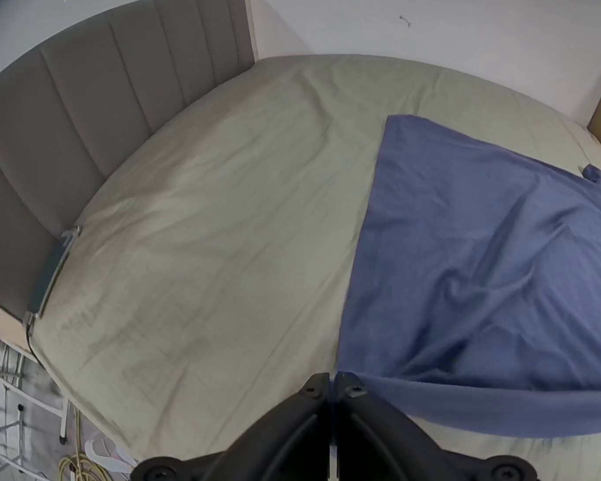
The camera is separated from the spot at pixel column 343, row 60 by 711 mm.
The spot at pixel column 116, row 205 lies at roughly 344 mm from the camera.
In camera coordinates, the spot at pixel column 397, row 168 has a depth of 293 mm.
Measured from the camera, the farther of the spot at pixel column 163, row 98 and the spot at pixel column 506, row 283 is the spot at pixel column 163, row 98.
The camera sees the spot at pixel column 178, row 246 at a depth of 262 mm.
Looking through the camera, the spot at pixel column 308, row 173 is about 308 mm away.
